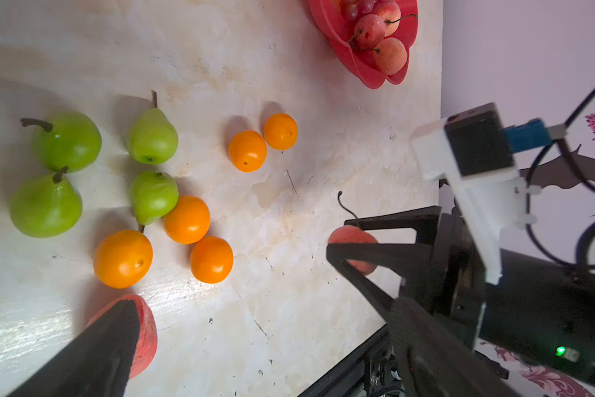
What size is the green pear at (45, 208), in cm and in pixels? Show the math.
Real span ≈ 2.9 cm
Edges: (34, 178), (56, 235)
Span in pixels = sqrt((56 - 34)^2 + (235 - 178)^2) = 61 px
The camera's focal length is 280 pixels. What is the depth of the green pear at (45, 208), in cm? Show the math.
Depth = focal length * real span / span in pixels = 280 * 2.9 / 61 = 13.3 cm
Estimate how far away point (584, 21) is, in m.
0.537
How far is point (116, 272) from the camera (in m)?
0.160
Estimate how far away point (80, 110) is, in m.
0.169
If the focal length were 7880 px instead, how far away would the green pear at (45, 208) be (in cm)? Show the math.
Depth = focal length * real span / span in pixels = 7880 * 2.9 / 61 = 374.6 cm
